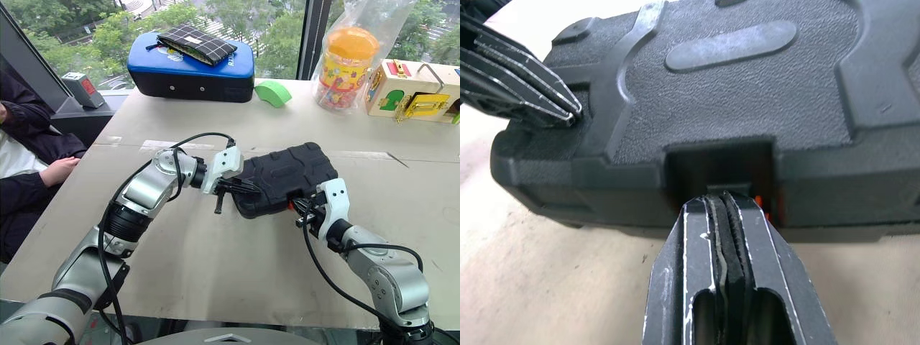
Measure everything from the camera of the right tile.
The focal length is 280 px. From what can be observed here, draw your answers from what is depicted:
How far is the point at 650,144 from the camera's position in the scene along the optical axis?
98 millimetres

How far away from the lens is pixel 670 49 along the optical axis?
129 mm

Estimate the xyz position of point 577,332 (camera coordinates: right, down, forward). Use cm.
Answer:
(-5.1, 7.5, 13.2)

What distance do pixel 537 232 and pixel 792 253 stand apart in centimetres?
15.9

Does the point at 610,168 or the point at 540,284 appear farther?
the point at 540,284

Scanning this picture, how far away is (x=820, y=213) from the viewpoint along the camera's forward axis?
9.0 centimetres

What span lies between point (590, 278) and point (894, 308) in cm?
12.9

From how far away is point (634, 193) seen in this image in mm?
99

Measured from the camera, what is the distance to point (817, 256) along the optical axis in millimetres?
108

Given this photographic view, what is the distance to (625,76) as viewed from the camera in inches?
5.10

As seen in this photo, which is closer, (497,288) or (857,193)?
(857,193)

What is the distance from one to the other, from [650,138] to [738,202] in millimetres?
39

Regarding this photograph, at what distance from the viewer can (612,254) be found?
148 mm

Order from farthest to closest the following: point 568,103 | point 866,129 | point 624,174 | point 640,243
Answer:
point 640,243 → point 568,103 → point 624,174 → point 866,129

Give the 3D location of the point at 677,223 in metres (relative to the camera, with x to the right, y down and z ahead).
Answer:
(-0.002, 0.013, 0.072)

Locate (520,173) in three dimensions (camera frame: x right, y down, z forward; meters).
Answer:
(-0.073, 0.000, 0.123)

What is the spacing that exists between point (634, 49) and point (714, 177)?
83 mm

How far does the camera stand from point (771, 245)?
65mm

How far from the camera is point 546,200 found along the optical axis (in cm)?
13.2

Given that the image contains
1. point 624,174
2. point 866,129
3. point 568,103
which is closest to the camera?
point 866,129

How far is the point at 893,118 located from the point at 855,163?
0.016 meters

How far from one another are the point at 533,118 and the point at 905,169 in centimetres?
13.6

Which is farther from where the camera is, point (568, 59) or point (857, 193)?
point (568, 59)
